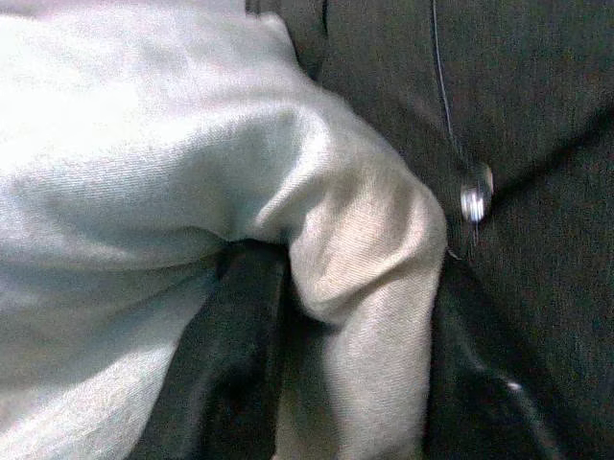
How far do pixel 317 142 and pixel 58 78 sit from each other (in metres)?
0.08

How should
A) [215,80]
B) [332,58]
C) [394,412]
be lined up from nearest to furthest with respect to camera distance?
[394,412], [215,80], [332,58]

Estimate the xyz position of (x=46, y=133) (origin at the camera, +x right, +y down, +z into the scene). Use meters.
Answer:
(-0.049, -0.018, 0.073)

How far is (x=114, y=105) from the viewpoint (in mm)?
81

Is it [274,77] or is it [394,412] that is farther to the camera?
[274,77]

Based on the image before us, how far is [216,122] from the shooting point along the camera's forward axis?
0.223ft

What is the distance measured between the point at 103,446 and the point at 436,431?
0.201 feet

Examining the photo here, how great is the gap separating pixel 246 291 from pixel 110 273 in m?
0.03

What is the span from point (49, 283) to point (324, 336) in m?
0.05

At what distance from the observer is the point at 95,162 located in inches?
2.59

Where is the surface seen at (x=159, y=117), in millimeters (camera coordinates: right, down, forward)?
(-27, -20, 72)

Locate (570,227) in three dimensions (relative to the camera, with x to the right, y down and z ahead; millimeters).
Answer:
(64, 0, 94)

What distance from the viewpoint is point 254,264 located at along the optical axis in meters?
0.07

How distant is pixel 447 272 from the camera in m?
0.07

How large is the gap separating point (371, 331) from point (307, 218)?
22mm

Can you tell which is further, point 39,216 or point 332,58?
point 332,58

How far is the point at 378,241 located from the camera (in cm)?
6.6

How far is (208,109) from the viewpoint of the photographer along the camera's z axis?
7.2cm

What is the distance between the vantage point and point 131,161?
0.07 m

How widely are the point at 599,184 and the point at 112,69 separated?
0.403ft

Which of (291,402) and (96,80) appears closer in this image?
(291,402)

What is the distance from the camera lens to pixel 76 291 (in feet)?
0.26

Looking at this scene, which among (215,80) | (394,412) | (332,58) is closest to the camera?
(394,412)
